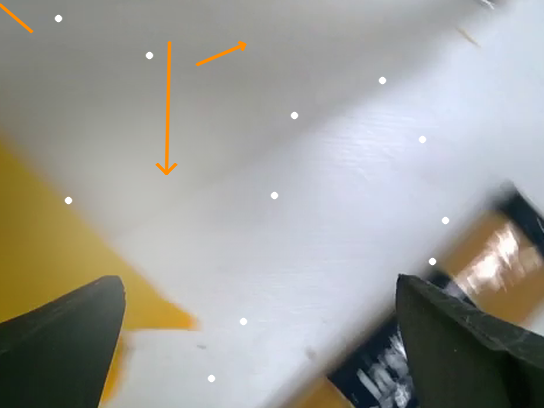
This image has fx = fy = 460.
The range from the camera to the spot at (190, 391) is 27.0 centimetres.
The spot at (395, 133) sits 31.8 centimetres from the camera.
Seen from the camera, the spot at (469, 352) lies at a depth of 9.3 centimetres.
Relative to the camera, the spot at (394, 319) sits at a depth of 28.6 centimetres.
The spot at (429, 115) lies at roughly 32.6 centimetres from the camera.
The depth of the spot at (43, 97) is 26.8 centimetres.
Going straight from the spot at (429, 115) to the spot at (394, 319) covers 14.6 centimetres.
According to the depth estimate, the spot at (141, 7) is 28.6 centimetres from the camera.
